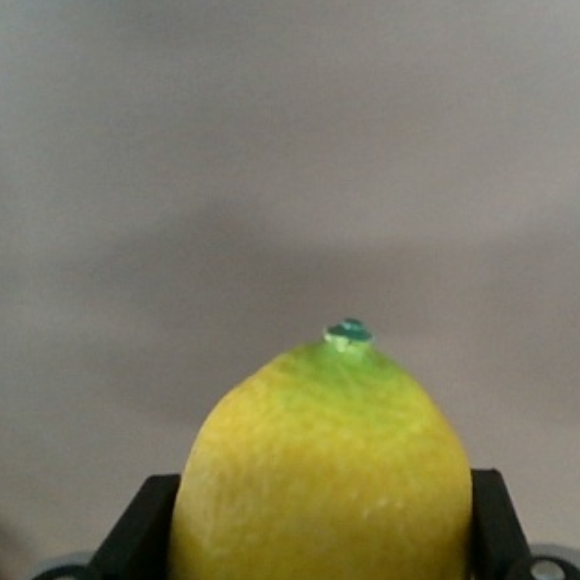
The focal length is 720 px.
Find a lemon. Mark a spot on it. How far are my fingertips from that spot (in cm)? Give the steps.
Where the fingertips would meet: at (324, 497), depth ≈ 16.4 cm
Lemon: at (319, 534), depth ≈ 12.3 cm
Forward = object depth - fingertip depth = 12.3 - 16.4 = -4.1 cm
Right of the fingertips ≈ 0.2 cm
Down from the fingertips ≈ -0.8 cm
Straight-line distance = sqrt(forward^2 + right^2 + down^2) = sqrt((-4.1)^2 + 0.2^2 + (-0.8)^2) = 4.2 cm
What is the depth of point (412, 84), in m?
0.214
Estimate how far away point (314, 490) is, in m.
0.127
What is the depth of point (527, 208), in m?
0.228
